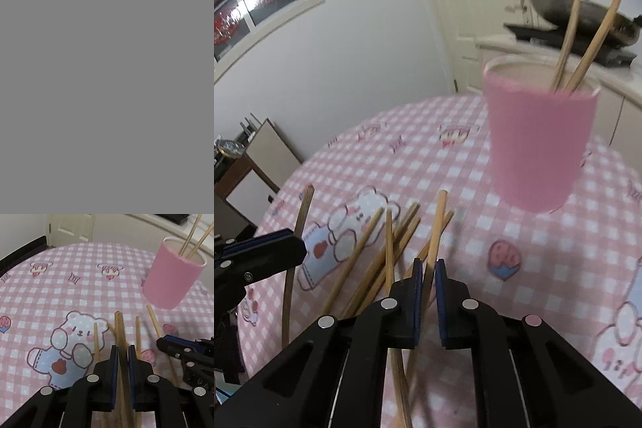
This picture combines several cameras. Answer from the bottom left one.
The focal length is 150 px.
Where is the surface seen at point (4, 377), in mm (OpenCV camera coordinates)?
(-142, 78, 160)

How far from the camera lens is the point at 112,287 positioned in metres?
0.272

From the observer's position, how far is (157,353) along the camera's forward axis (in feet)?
0.689

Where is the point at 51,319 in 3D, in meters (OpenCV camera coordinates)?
(-0.086, -0.001, 0.220)

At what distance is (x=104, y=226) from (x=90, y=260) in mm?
298

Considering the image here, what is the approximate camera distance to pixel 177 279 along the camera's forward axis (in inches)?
7.91

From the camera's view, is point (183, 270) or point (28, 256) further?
point (28, 256)

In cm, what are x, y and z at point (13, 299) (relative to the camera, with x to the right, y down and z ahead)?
(-16.8, -3.5, 22.9)

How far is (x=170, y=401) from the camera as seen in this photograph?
0.058m

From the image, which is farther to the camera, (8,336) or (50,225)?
(50,225)

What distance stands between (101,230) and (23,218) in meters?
1.164

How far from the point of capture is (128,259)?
331 millimetres

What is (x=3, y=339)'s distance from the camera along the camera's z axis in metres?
0.188

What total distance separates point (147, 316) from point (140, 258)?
0.576 ft

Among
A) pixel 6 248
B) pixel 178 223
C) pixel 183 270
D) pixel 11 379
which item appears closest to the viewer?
pixel 11 379

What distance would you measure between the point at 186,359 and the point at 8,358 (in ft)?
0.728

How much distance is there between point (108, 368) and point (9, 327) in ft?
0.625

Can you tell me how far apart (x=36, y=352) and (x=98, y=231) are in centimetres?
53.2

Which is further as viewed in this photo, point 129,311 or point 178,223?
point 178,223

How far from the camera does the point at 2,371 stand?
0.163 meters

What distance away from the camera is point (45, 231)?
4.564ft

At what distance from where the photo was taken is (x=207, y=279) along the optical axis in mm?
415

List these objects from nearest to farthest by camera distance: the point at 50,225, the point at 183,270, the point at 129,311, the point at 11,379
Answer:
1. the point at 11,379
2. the point at 183,270
3. the point at 129,311
4. the point at 50,225
